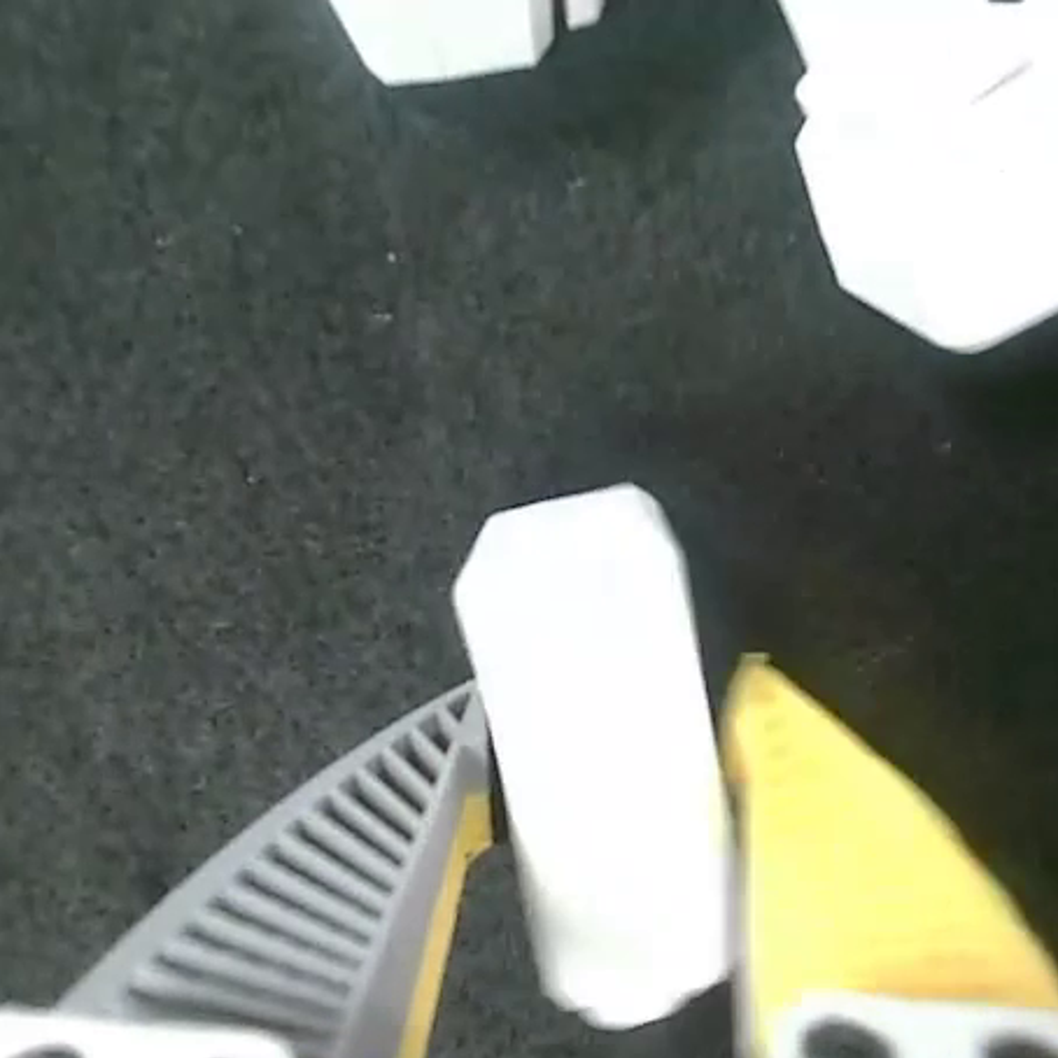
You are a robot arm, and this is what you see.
The white block at column 569, row 593: how wide? Report lengths in cm. Leave out the unit.
2.1
What is the distance between the camera and the white block at column 569, row 593? Report lengths in cm. Leave out the unit.
10.3
longest dimension the white block at column 569, row 593
Report lengths in cm. Leave out the unit.
5.4
